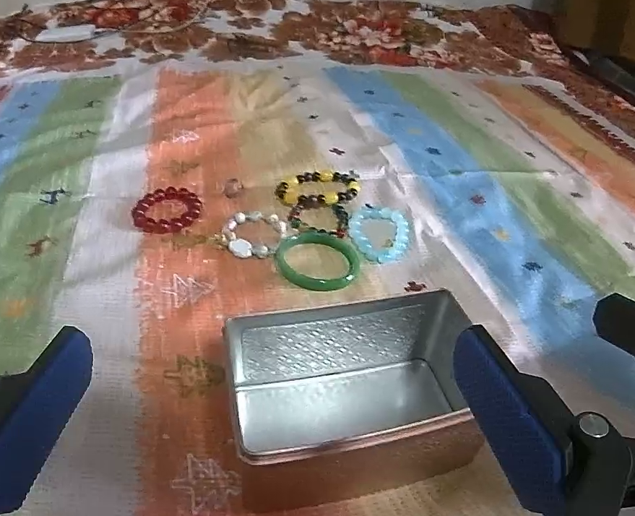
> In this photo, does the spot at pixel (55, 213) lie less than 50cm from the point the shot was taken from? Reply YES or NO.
YES.
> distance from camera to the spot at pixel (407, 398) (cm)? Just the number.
28.7
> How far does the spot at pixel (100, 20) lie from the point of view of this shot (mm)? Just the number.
866
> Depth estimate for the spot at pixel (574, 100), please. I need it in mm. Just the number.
920
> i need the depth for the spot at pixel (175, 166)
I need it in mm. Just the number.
488
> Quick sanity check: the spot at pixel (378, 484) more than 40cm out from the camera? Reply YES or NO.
NO.
